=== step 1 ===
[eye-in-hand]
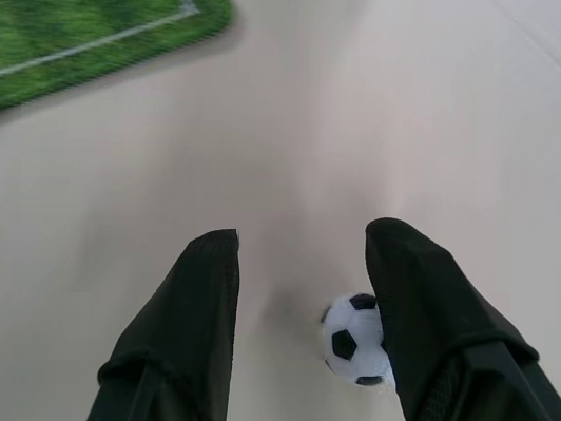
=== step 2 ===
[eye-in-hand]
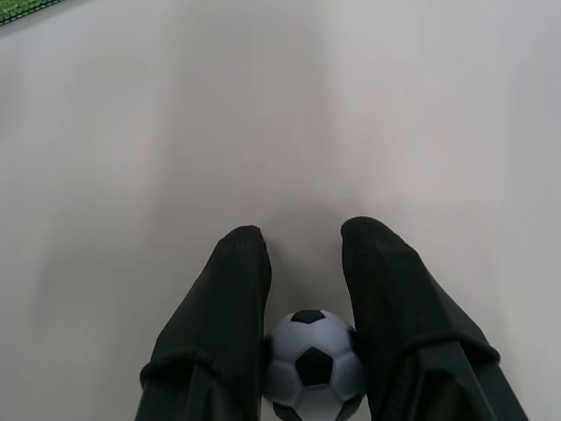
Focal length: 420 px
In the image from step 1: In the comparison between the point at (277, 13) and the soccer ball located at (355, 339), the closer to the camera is the soccer ball located at (355, 339).
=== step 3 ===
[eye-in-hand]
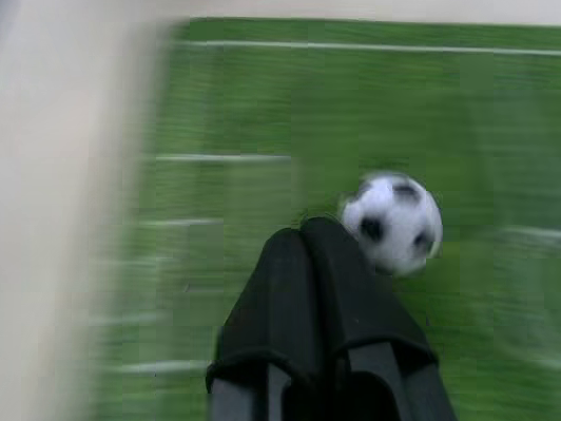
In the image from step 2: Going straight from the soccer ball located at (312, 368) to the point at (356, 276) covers 2 cm.
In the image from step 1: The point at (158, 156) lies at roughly 13 cm from the camera.
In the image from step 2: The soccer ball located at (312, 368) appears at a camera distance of 7 cm.
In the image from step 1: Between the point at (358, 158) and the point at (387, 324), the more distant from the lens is the point at (358, 158).
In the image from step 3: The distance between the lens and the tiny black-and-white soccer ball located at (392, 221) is 9 cm.
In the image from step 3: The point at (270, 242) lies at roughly 9 cm from the camera.
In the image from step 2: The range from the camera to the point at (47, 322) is 10 cm.
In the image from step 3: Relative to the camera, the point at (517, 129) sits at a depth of 13 cm.
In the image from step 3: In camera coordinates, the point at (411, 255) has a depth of 9 cm.
